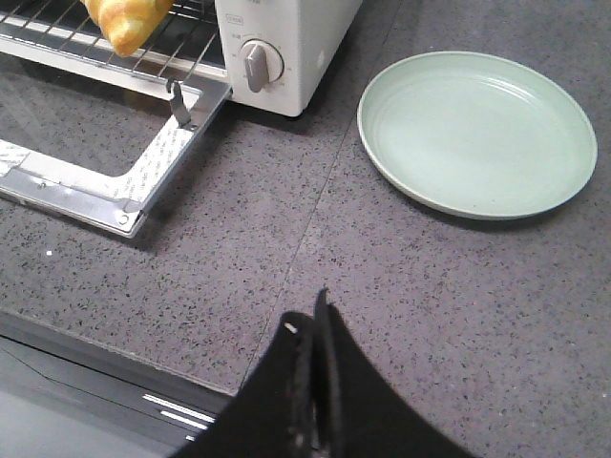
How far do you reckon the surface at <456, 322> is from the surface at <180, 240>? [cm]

Approx. 20.8 centimeters

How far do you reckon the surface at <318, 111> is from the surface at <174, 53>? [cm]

Approx. 13.9 centimeters

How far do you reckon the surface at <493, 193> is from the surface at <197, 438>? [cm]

Approx. 35.4 centimeters

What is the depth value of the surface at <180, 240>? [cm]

Approx. 35.5 centimeters

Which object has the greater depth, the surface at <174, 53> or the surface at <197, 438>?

The surface at <174, 53>

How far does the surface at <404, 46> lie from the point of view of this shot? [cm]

Approx. 50.2 centimeters

